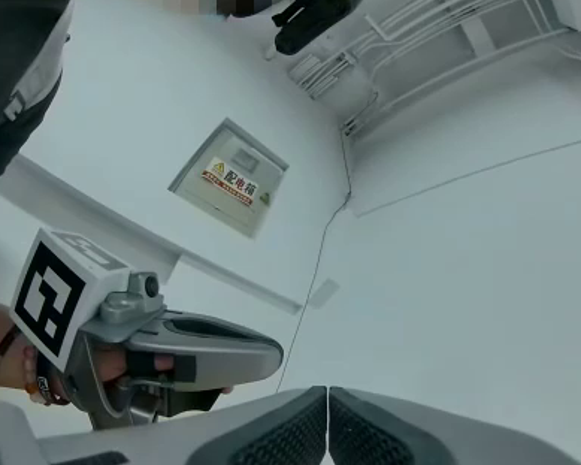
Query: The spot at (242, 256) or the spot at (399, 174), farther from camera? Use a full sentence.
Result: Looking at the spot at (242, 256) and the spot at (399, 174), the one further back is the spot at (399, 174).
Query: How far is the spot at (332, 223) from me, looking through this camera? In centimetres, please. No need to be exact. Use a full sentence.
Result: The distance between the camera and the spot at (332, 223) comes out to 144 centimetres.
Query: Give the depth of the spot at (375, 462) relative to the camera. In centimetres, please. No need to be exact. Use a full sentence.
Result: The distance from the camera to the spot at (375, 462) is 5 centimetres.
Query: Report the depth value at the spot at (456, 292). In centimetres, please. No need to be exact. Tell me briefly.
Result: The depth of the spot at (456, 292) is 67 centimetres.
